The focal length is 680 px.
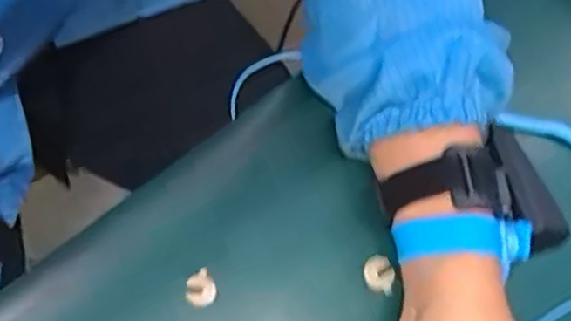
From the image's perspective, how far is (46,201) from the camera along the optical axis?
84.0cm

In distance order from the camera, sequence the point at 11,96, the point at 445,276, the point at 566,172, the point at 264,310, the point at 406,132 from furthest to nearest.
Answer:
the point at 11,96 > the point at 566,172 > the point at 264,310 > the point at 406,132 > the point at 445,276

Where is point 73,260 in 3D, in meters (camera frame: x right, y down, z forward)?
(-0.131, 0.062, 0.421)

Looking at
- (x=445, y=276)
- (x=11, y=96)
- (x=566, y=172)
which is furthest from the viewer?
(x=11, y=96)

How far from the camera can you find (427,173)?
362 millimetres

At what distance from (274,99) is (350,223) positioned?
91 millimetres

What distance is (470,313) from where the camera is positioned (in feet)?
1.050

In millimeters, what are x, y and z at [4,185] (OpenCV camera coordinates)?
(-240, 21, 580)

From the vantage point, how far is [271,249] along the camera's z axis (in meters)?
0.419

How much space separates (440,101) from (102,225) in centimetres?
22.4

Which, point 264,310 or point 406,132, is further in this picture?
point 264,310

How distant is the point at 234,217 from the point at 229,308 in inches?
2.25

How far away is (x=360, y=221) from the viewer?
413 mm

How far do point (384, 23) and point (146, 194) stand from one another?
0.612ft

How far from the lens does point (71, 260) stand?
42.1 centimetres

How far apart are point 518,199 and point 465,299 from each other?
0.265 feet

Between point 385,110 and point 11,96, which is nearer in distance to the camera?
point 385,110

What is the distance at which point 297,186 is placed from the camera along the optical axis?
42.5 cm

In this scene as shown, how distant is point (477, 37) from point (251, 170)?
6.24 inches

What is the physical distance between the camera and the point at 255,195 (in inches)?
16.86

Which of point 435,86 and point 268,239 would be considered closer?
point 435,86

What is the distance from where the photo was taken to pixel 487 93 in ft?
1.234

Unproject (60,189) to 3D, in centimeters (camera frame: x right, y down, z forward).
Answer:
(-28.0, 3.6, 84.7)
